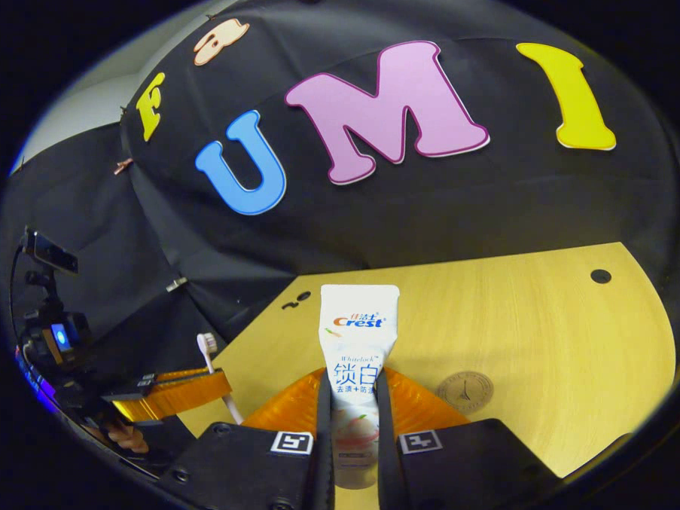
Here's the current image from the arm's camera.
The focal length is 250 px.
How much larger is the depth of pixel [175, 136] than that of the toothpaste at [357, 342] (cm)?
49.1
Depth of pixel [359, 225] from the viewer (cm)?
62.2
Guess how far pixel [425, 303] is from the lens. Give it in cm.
49.2
